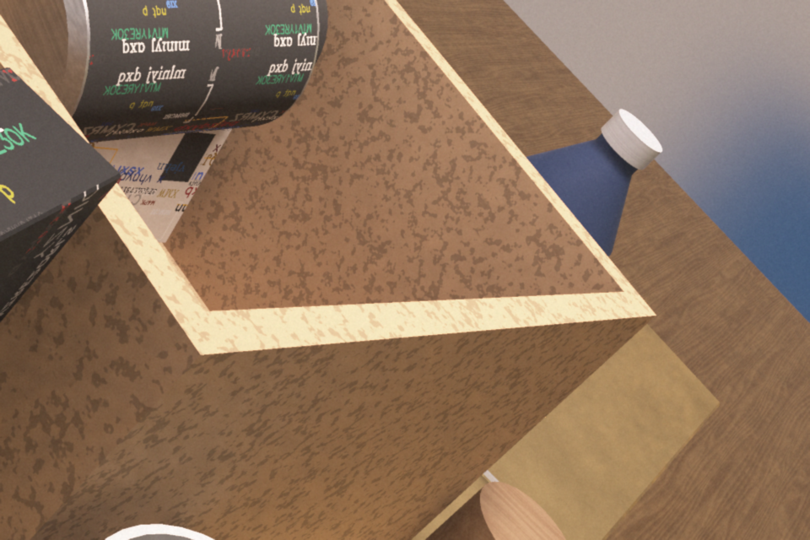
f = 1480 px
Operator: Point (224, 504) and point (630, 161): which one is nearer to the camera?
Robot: point (224, 504)
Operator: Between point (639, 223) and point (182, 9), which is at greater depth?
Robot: point (639, 223)
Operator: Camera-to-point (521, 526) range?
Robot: 0.662 meters
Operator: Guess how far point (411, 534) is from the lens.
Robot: 0.664 meters
